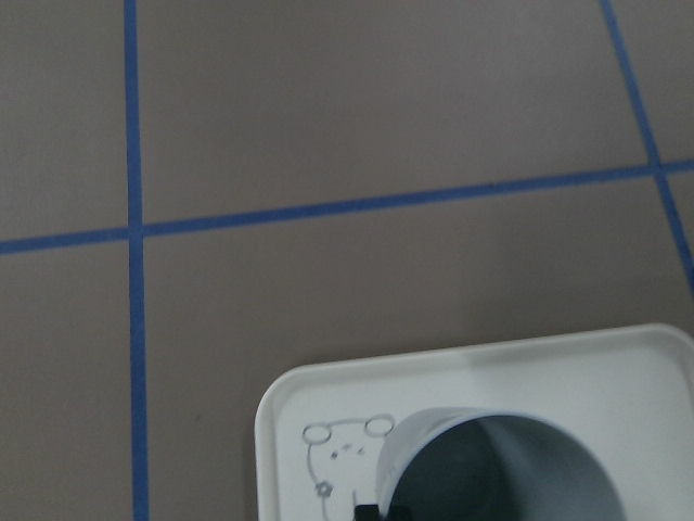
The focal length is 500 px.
Camera distance of point <248, 219>?
37.3 centimetres
If I'm looking through this camera, how far away is point <660, 33>?
43.5 centimetres
Give me the range from the camera to point <615, 462>.
33.5 centimetres
